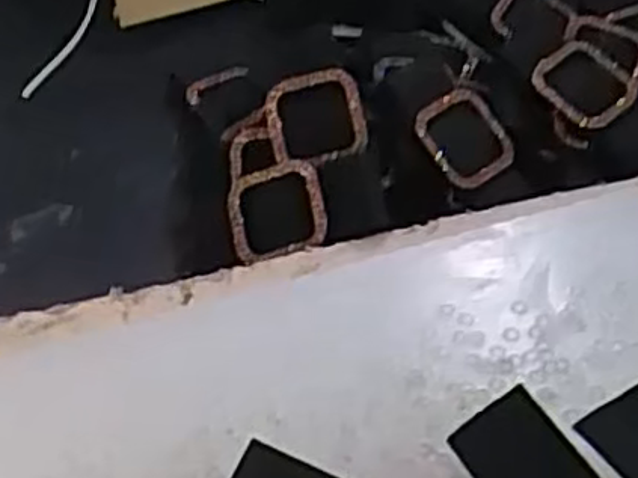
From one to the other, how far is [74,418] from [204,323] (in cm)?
4.0

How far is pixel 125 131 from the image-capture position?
13.35 inches

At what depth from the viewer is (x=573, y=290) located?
243 mm

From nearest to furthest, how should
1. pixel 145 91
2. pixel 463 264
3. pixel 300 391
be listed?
pixel 300 391 < pixel 463 264 < pixel 145 91

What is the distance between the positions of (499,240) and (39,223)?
0.145 m

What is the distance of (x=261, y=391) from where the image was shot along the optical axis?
221 millimetres

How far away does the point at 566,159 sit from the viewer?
323mm

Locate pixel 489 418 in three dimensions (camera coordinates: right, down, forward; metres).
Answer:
(0.035, 0.037, 0.211)

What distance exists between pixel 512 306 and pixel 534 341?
0.034ft

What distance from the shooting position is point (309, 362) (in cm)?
22.8

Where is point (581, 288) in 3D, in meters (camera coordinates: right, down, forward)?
(0.062, 0.012, 0.243)

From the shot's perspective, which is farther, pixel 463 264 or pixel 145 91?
pixel 145 91

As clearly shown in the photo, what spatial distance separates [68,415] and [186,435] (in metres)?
0.027

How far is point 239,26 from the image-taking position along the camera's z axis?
1.232 ft

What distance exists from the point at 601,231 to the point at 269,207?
9.1 centimetres

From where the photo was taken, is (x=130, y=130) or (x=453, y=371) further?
(x=130, y=130)

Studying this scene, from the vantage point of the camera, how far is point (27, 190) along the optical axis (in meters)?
0.323

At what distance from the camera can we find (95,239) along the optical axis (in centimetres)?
31.1

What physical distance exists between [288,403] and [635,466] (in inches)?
2.78

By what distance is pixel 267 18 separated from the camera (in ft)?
1.231

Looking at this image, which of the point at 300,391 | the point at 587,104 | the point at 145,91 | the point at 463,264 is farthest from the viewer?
the point at 145,91

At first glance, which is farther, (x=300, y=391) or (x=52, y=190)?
(x=52, y=190)

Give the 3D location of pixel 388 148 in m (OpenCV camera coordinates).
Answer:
(0.021, -0.028, 0.314)
